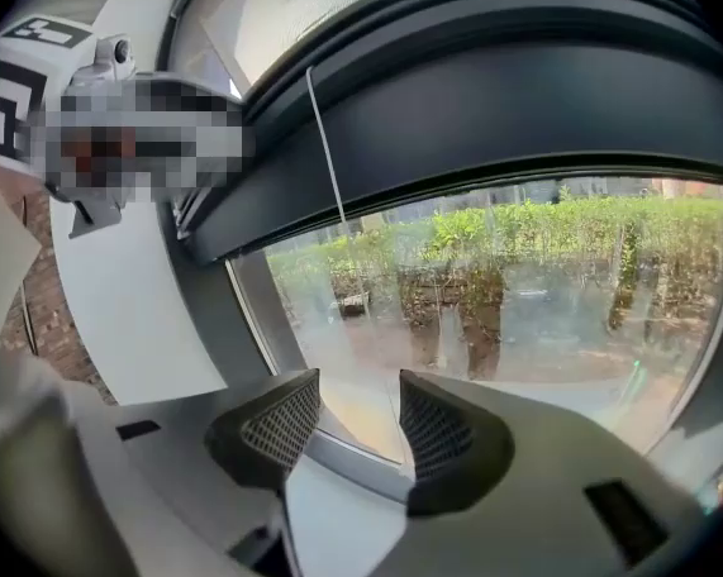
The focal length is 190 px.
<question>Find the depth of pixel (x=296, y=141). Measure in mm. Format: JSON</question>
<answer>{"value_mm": 112}</answer>
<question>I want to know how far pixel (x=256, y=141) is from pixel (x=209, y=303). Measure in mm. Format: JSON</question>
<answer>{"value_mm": 391}</answer>
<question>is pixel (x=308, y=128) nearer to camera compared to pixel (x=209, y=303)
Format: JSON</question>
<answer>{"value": true}</answer>
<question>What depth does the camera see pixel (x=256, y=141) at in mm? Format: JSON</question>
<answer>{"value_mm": 119}</answer>
